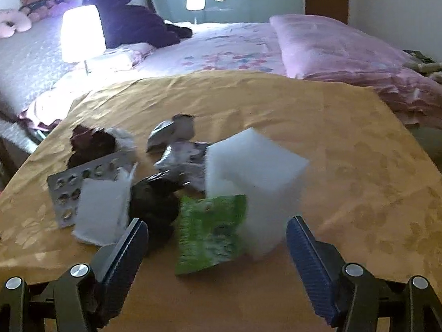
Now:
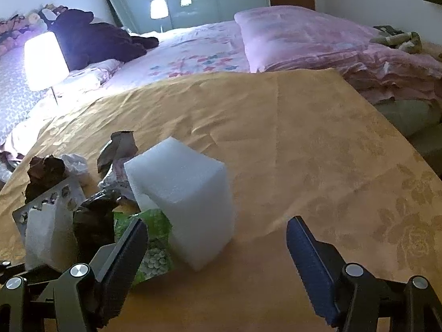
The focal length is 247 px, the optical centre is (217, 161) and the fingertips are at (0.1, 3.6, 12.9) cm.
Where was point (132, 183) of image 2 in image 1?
[210, 167]
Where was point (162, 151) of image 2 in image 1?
[248, 140]
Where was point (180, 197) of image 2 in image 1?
[272, 186]
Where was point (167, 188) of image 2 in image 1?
[258, 176]
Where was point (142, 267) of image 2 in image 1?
[208, 253]
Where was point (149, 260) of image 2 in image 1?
[215, 246]
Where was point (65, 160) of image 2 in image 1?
[115, 134]
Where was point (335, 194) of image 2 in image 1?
[375, 204]
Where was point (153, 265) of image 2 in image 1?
[219, 252]
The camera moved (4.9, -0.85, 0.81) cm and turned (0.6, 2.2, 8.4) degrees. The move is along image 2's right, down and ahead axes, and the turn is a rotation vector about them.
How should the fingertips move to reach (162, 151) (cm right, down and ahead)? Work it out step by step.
Match in image 1: (248, 140)
Lens distortion: small
Corrected for the turn = (248, 140) rotated by (-0.6, -2.2, -8.4) degrees = (235, 139)
Parallax in x = 235 − 162 = 73 px
Pixels from centre = 235 − 217 = 18 px
Depth = (focal length × move right − pixels from centre × move ahead) ÷ parallax = (247 × 4.9 − 18 × 0.81) ÷ 73 = (1210.3 − 14.58) ÷ 73 = 1195.72 ÷ 73 = 16.4 cm
Right of the camera = (x − centre x) × depth ÷ focal length = (162 − 217) × 16.4 ÷ 247 = -3.7 cm
Down from the camera = (y − centre y) × depth ÷ focal length = (151 − 161) × 16.4 ÷ 247 = -0.7 cm
Offset = (right, down, depth) − fingertips = (-3.7, -0.7, 16.4) − (0.1, 3.6, 12.9) = (-3.8, -4.3, 3.5) cm
Is that point where the fingertips would close? no
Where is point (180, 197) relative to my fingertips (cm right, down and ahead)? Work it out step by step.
Match in image 1: (272, 186)
Lens distortion: small
Corrected for the turn = (272, 186) rotated by (-0.6, -2.2, -8.4) degrees = (265, 181)
Parallax in x = 265 − 180 = 85 px
Pixels from centre = 265 − 217 = 48 px
Depth = (focal length × move right − pixels from centre × move ahead) ÷ parallax = (247 × 4.9 − 48 × 0.81) ÷ 85 = (1210.3 − 38.88) ÷ 85 = 1171.42 ÷ 85 = 13.8 cm
Right of the camera = (x − centre x) × depth ÷ focal length = (180 − 217) × 13.8 ÷ 247 = -2.1 cm
Down from the camera = (y − centre y) × depth ÷ focal length = (197 − 161) × 13.8 ÷ 247 = 2.0 cm
Offset = (right, down, depth) − fingertips = (-2.1, 2.0, 13.8) − (0.1, 3.6, 12.9) = (-2.2, -1.6, 0.9) cm
Is that point where the fingertips would close? maybe
